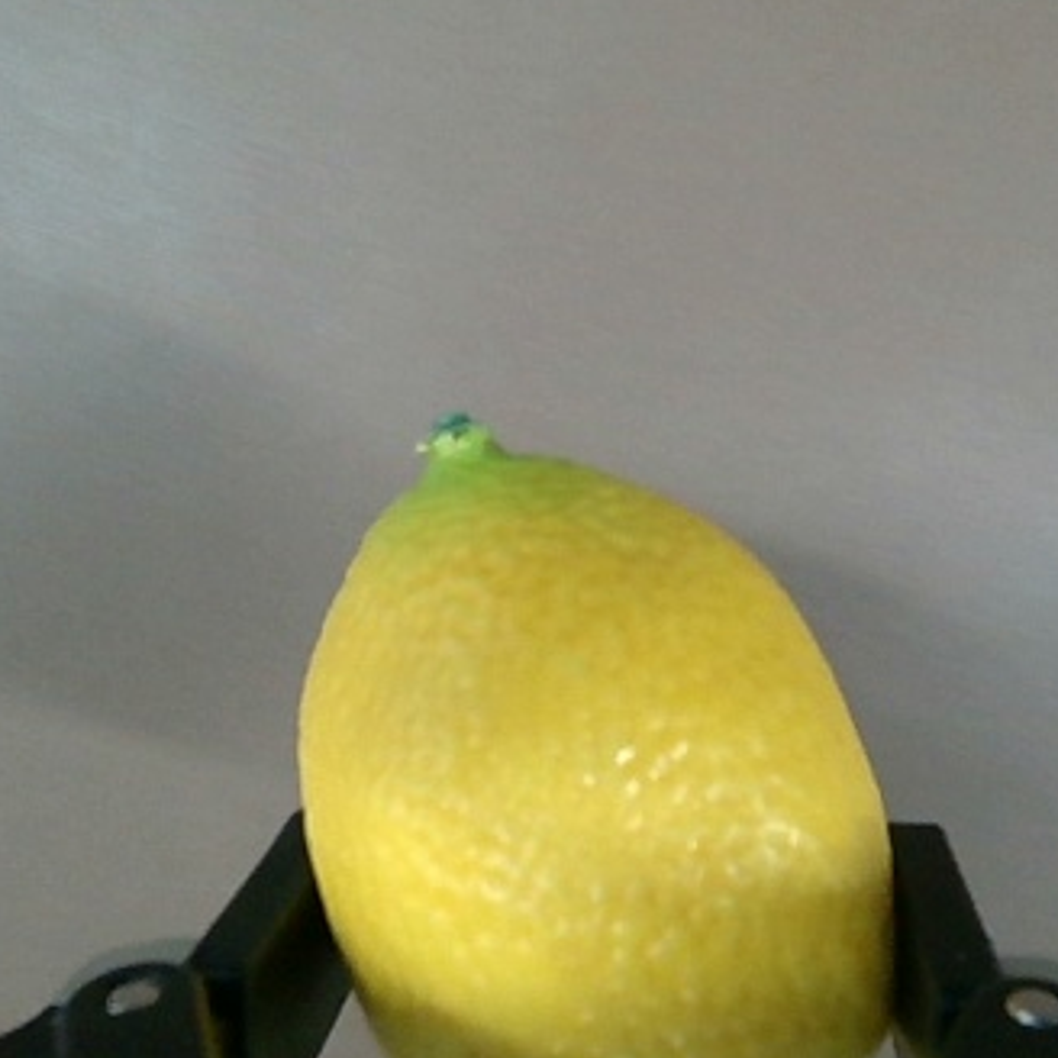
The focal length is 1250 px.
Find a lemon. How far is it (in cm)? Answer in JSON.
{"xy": [598, 824], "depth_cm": 11.7}
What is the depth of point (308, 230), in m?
0.255
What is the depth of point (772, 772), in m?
0.125
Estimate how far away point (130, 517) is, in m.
0.251
